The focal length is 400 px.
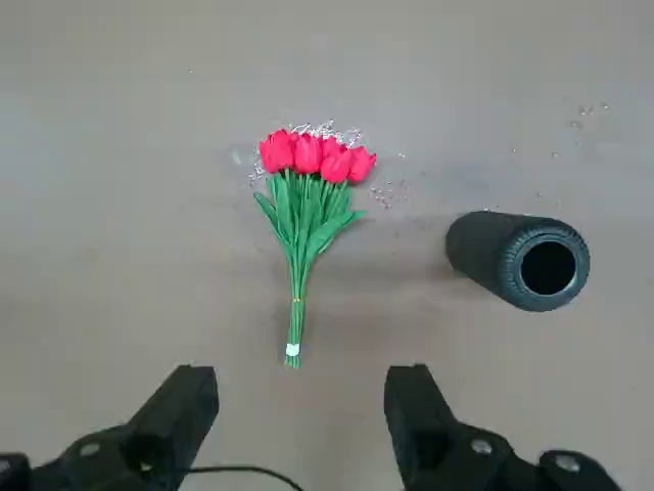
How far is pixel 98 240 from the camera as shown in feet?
1.863

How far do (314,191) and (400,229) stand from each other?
134 mm

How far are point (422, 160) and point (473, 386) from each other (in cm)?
34.7

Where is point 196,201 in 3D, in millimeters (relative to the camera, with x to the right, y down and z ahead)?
(-189, -69, 559)

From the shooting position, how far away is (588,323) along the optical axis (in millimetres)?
582

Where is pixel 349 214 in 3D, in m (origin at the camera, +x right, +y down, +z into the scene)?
(0.027, -0.049, 0.543)

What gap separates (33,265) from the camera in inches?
22.57

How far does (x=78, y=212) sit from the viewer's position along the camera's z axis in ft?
1.843

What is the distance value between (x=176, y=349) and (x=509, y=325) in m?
0.498

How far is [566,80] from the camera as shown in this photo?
1.744 ft

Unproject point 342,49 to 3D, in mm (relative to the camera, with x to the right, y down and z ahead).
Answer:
(17, -269, 528)

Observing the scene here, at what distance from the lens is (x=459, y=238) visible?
50.5 cm

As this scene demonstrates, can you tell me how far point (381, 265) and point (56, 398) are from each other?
53.8cm

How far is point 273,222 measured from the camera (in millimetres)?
553

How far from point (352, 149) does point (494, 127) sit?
7.84 inches

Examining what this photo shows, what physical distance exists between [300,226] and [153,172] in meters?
0.223

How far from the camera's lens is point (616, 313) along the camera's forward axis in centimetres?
57.9

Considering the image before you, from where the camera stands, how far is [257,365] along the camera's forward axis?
594 millimetres
